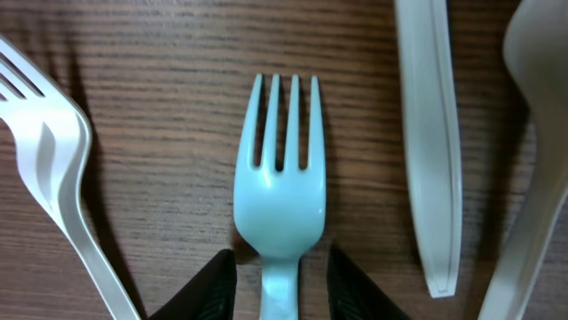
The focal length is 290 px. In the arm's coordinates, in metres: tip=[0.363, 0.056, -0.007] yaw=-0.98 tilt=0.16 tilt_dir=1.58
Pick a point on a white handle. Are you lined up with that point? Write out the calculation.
White handle: at (279, 299)
Spot straight below the gripper: (281, 262)
Gap right in the picture: about 0.000 m
Gap up in the picture: about -0.009 m
Picture right, in the arm's axes = (cos(yaw), sin(yaw)) = (cos(-0.98), sin(-0.98)) = (0.557, -0.830)
Picture up, in the arm's axes = (-sin(yaw), cos(yaw)) = (0.830, 0.557)
Move = gap right * picture right + gap up * picture up = 0.000 * (0.557, -0.830) + (-0.009) * (0.830, 0.557) = (-0.007, -0.005) m
Target = tip + move = (0.363, 0.056) + (-0.007, -0.005) = (0.356, 0.051) m
Distance to move = sqrt((-0.007)^2 + (-0.005)^2) = 0.009 m
Lined up (within 0.02 m)? 0.009 < 0.02, so yes
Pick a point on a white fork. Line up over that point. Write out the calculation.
White fork: at (279, 205)
Spot straight below the gripper: (281, 262)
Gap right in the picture: about 0.000 m
Gap up in the picture: about 0.024 m
Picture right, in the arm's axes = (cos(yaw), sin(yaw)) = (cos(-0.98), sin(-0.98)) = (0.557, -0.830)
Picture up, in the arm's axes = (-sin(yaw), cos(yaw)) = (0.830, 0.557)
Move = gap right * picture right + gap up * picture up = 0.000 * (0.557, -0.830) + 0.024 * (0.830, 0.557) = (0.020, 0.013) m
Target = tip + move = (0.363, 0.056) + (0.020, 0.013) = (0.383, 0.069) m
Distance to move = sqrt(0.020^2 + 0.013^2) = 0.024 m
Already lined up (within 0.02 m)? 0.024 >= 0.02, so no
